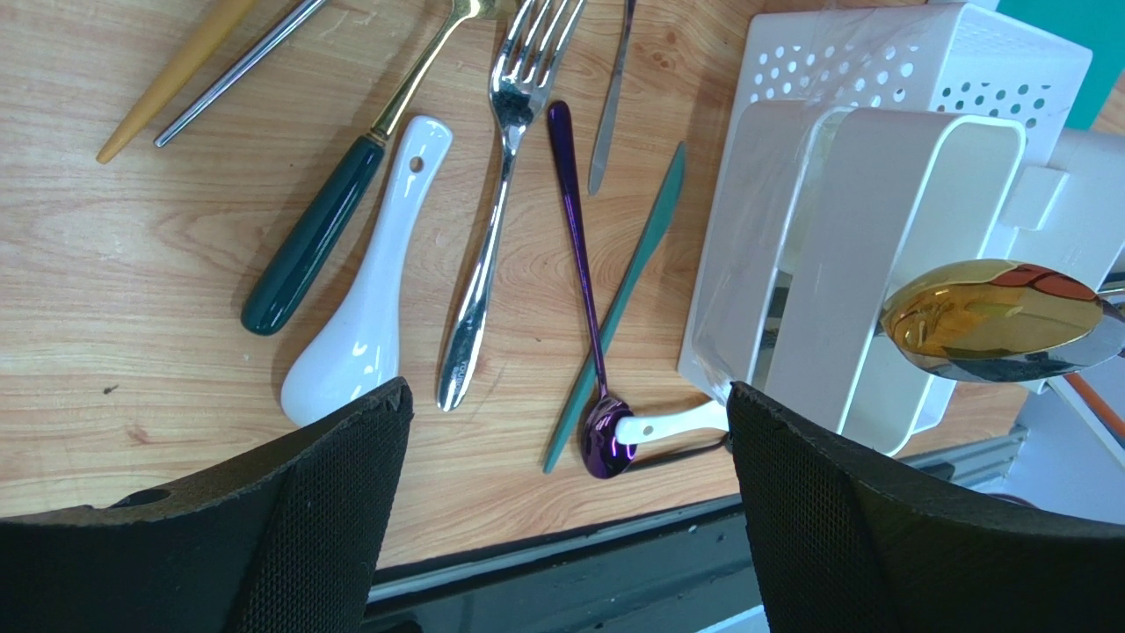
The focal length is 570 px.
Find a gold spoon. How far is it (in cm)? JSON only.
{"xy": [990, 316], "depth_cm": 15.8}
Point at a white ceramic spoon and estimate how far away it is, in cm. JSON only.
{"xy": [357, 303], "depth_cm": 22.2}
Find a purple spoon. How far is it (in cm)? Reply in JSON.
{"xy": [581, 264], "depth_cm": 28.1}
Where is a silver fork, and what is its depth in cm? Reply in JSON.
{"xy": [496, 211], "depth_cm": 24.7}
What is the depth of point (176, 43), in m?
0.175
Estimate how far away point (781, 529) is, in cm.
10.9
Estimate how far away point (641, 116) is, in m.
0.270
